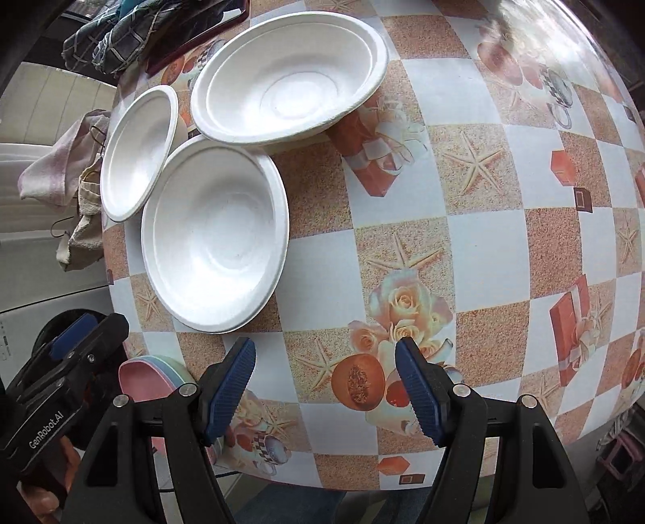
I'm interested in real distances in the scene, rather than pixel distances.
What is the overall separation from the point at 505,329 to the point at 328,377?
0.146m

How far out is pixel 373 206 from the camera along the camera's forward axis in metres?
0.164

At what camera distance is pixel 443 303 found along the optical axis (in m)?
0.160

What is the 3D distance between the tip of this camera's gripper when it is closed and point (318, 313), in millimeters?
55

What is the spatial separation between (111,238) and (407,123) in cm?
35.0

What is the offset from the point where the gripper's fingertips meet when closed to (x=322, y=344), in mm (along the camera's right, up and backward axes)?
(-3, -17, -56)

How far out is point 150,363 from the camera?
0.191 m

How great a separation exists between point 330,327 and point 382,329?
0.038m

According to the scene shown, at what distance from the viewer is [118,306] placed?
0.244 m

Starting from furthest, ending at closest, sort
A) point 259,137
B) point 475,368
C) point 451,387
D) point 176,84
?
point 176,84 > point 475,368 > point 259,137 > point 451,387

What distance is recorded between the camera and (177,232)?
7.65 inches

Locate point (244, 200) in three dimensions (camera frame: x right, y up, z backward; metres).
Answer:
(-0.063, 0.059, -0.185)

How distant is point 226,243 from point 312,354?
11.4 centimetres

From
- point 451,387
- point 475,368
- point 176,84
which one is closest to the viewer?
point 451,387

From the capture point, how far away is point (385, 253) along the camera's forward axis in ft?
0.545

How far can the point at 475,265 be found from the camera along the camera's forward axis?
15.1 cm

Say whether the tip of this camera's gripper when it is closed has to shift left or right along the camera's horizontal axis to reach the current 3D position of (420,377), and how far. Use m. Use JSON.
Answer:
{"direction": "right", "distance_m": 0.033}

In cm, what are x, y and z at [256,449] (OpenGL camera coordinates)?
(-7.7, -19.6, -22.2)

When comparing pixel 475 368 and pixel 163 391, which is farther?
pixel 163 391

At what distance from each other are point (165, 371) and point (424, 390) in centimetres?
22.9

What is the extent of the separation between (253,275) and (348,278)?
0.241 ft

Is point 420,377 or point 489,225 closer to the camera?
point 420,377

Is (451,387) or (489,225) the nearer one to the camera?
(451,387)

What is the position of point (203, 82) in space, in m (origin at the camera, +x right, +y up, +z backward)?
(-0.096, 0.153, -0.136)

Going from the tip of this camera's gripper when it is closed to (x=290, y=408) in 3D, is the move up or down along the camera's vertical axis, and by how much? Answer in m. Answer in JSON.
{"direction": "down", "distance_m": 0.085}

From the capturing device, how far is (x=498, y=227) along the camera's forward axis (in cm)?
14.3

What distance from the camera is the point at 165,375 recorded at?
18.7 centimetres
